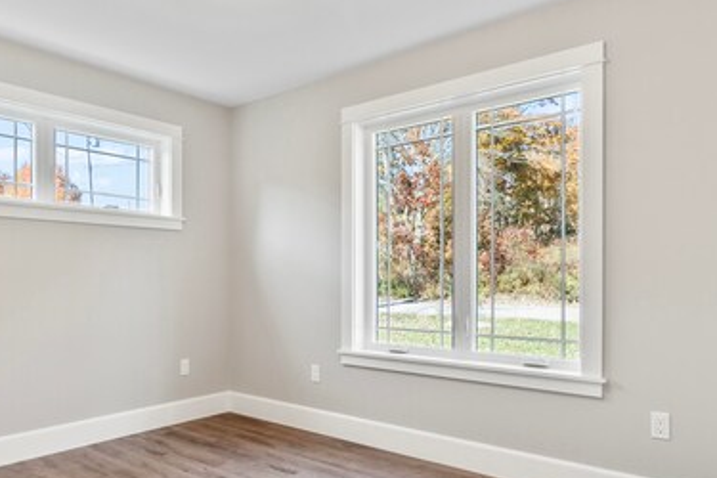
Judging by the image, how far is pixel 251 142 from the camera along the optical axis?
444 cm

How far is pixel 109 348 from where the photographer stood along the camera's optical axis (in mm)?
3576

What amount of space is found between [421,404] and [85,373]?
7.17 feet

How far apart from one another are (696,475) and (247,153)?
11.6ft

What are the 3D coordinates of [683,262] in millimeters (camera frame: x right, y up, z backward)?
(1449, -121, -2608)

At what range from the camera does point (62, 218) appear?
132 inches

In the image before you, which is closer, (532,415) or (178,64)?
(532,415)

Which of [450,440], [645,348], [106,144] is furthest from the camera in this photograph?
[106,144]

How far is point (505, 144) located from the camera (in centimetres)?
326

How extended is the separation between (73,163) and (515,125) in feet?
9.11

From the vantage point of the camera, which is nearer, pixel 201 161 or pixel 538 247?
pixel 538 247

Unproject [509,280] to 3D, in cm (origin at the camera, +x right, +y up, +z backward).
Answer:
(83, -24, -316)

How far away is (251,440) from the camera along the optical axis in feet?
11.7

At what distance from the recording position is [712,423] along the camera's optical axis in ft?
8.11

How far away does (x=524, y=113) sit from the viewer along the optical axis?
3199mm

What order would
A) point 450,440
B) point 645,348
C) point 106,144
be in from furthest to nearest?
point 106,144 > point 450,440 > point 645,348

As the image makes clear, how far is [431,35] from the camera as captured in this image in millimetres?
3351

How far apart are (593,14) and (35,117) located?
10.6 ft

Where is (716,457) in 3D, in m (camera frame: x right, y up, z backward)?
(1.54, -0.96, -2.45)

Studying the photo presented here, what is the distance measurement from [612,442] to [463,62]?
2.20 meters

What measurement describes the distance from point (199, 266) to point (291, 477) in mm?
1937

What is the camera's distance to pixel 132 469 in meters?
2.96

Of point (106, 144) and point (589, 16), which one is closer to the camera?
point (589, 16)
